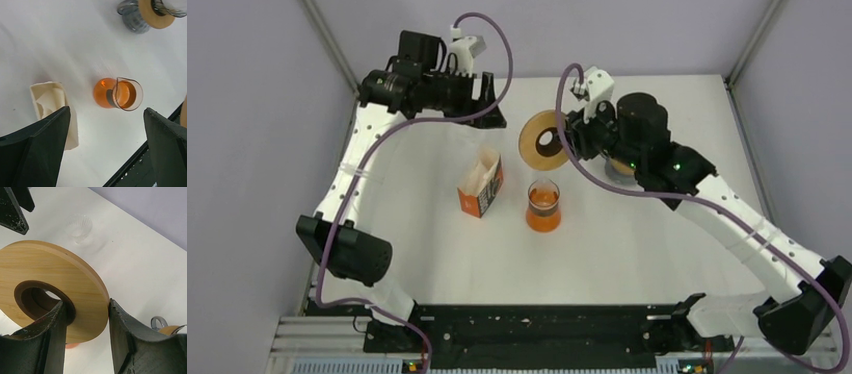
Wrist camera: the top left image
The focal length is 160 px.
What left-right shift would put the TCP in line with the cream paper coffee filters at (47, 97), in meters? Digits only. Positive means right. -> -0.113
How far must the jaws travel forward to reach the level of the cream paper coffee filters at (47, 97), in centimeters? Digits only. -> 10.2
